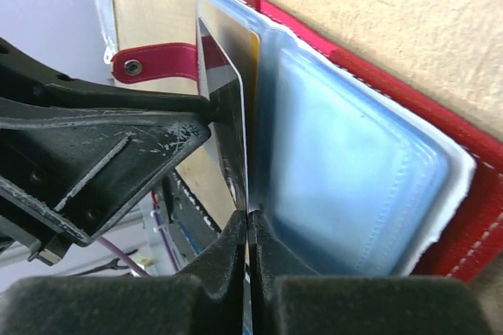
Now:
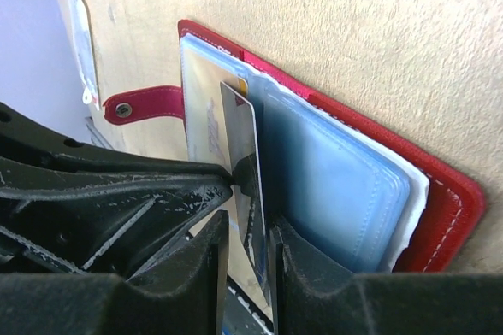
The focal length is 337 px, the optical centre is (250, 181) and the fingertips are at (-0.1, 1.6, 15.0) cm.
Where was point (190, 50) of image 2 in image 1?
[205, 0]
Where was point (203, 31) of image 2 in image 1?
out of view
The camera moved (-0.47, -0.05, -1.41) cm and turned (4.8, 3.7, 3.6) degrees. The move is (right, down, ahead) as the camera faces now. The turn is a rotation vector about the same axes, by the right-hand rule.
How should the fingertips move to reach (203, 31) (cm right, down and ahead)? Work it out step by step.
Match in image 1: out of view, so can't triangulate
Depth by eye ≈ 15.8 cm
Right of the camera = (x − centre x) × depth ÷ focal length = (203 − 250) × 15.8 ÷ 337 = -2.2 cm
Down from the camera = (y − centre y) × depth ÷ focal length = (31 − 181) × 15.8 ÷ 337 = -7.0 cm
Offset = (right, down, depth) − fingertips = (-2.2, -7.0, 15.8) − (-0.1, 1.6, 15.0) = (-2.1, -8.6, 0.8) cm
Between the fingers? no
